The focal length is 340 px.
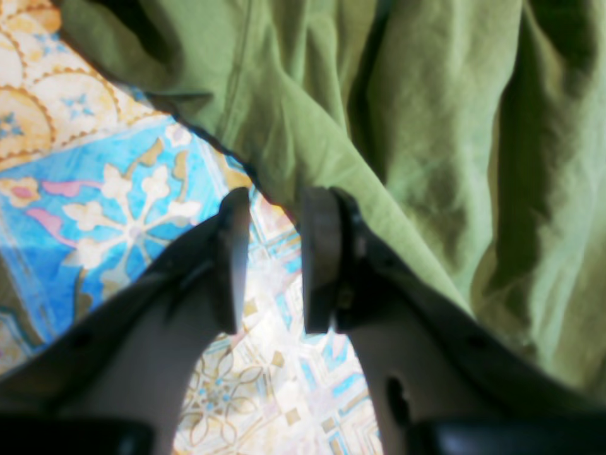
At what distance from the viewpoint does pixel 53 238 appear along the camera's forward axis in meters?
0.140

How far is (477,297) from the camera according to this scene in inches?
8.94

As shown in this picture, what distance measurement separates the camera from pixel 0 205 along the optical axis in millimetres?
134

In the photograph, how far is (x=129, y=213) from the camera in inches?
6.05

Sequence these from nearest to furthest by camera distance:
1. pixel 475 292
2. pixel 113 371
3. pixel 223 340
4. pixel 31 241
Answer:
pixel 113 371 < pixel 31 241 < pixel 223 340 < pixel 475 292

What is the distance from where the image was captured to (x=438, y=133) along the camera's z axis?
0.584 feet

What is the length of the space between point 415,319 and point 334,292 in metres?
0.028

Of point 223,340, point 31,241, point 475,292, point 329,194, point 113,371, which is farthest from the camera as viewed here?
point 475,292

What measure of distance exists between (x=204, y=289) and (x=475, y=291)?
197 mm

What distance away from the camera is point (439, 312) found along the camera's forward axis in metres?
0.069

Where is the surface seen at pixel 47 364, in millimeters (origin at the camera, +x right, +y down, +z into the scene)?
(-42, 22, 53)

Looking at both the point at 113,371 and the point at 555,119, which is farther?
the point at 555,119

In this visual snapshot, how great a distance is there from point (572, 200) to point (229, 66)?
7.88 inches

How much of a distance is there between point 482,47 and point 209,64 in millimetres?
130

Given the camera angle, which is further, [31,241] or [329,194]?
[31,241]

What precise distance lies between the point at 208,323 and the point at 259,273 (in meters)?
0.083

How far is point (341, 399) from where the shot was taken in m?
0.194

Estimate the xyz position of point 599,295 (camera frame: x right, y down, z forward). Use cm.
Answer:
(21.7, 5.0, 25.9)

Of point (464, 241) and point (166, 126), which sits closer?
point (166, 126)

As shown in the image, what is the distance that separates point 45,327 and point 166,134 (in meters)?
0.099

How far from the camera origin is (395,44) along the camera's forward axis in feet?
0.551

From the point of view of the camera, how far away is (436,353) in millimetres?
62

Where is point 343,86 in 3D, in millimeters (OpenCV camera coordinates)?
(21, -75, 184)
